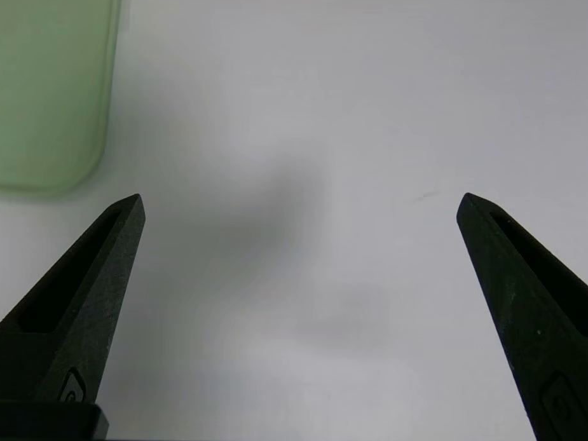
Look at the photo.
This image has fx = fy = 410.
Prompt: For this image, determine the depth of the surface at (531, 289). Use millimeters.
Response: 86

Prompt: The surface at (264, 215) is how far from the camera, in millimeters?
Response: 253

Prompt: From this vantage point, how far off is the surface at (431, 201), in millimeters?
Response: 270

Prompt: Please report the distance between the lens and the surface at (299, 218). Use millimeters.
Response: 256

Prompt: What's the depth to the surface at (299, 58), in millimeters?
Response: 269

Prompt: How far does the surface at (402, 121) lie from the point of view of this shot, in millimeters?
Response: 274

